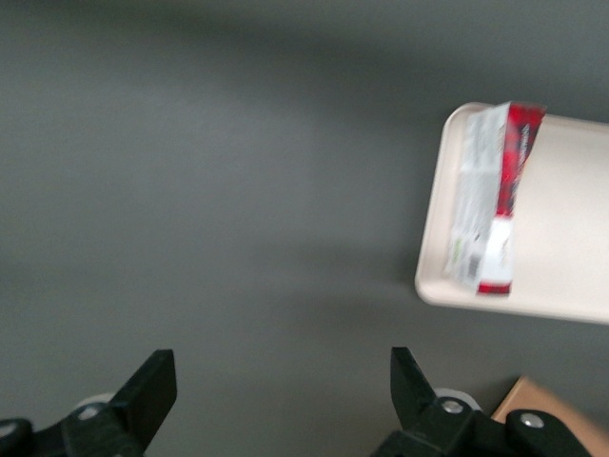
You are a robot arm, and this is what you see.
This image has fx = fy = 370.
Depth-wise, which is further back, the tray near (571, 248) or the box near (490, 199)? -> tray
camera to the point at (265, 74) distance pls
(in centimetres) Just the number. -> 45.6
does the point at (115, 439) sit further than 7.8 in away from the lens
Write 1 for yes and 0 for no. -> 0
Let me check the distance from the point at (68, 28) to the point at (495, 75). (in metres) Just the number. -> 0.528
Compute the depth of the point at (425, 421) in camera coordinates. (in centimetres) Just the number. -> 9.7
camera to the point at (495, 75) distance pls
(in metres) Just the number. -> 0.473
